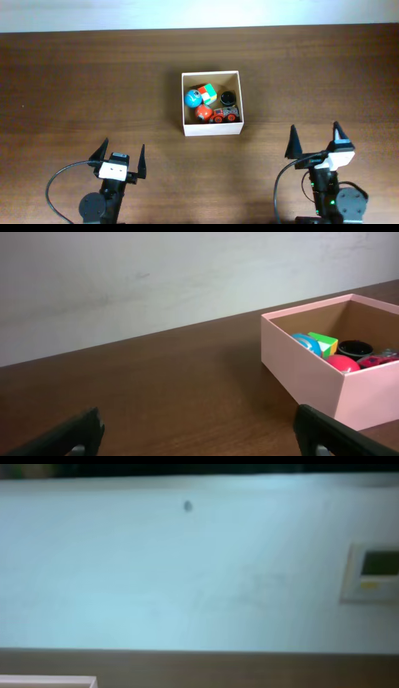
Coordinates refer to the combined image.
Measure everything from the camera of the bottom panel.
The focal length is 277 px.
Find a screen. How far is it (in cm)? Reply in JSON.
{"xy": [378, 570], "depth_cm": 57.1}
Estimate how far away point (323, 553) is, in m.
0.57
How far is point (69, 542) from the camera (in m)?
0.60
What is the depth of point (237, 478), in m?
0.54
